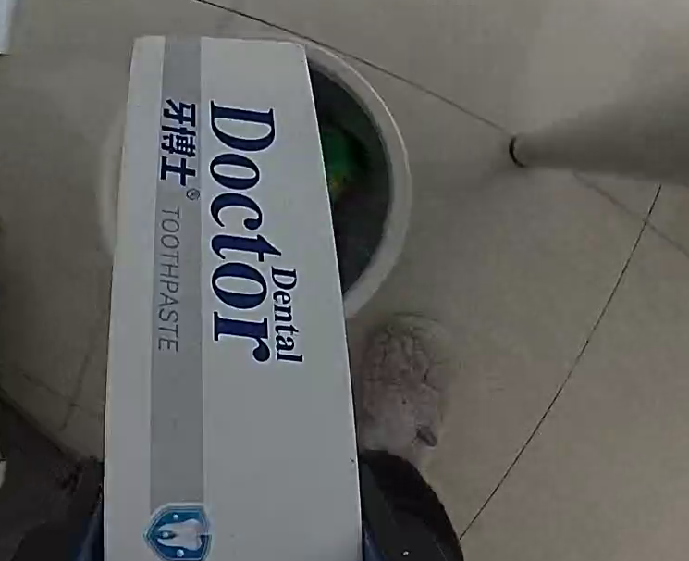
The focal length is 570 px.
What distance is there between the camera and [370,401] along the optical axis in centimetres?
73.8

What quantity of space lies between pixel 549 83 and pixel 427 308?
33.9cm

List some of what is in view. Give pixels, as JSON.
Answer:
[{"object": "bin", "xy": [393, 185]}]

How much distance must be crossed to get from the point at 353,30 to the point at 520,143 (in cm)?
25.2

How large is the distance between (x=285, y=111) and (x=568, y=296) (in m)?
0.669

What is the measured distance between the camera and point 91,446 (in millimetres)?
788

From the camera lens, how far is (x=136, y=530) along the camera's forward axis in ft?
0.284

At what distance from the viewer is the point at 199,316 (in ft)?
0.349

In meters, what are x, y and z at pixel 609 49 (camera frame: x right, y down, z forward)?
(0.370, -0.311, 0.669)

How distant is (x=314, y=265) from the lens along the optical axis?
4.66 inches

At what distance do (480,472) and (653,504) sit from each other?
1.003 ft

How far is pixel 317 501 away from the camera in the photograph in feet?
0.325

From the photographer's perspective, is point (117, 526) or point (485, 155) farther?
point (485, 155)

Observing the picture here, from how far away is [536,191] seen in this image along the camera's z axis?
707mm

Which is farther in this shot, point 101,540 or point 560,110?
point 560,110

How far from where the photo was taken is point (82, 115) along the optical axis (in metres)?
0.721

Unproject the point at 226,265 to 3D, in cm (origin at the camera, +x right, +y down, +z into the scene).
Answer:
(-2.3, -0.3, 11.2)
